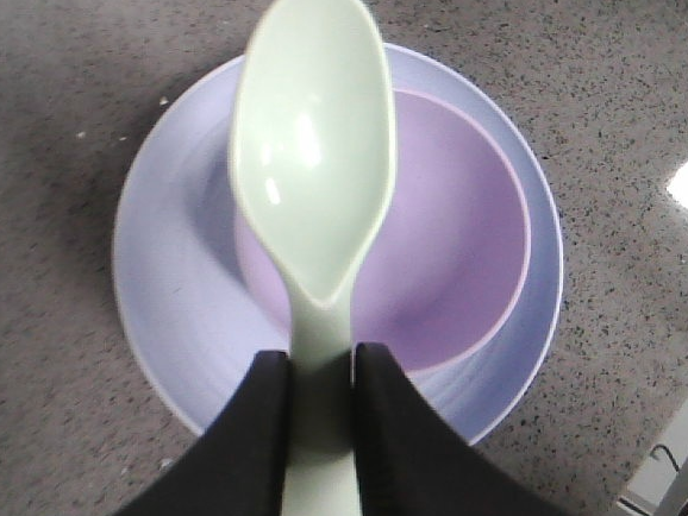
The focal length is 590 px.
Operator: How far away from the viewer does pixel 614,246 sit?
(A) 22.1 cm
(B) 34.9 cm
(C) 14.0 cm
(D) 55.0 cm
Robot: (B)
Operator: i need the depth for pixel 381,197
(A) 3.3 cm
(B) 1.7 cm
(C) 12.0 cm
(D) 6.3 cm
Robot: (C)
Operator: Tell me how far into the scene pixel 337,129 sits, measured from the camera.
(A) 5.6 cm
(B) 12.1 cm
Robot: (B)
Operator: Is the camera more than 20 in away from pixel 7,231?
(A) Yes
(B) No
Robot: (B)
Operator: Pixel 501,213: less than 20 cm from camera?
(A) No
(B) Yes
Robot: (A)
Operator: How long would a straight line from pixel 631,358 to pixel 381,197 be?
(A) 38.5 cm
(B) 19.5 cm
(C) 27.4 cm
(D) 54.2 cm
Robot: (C)
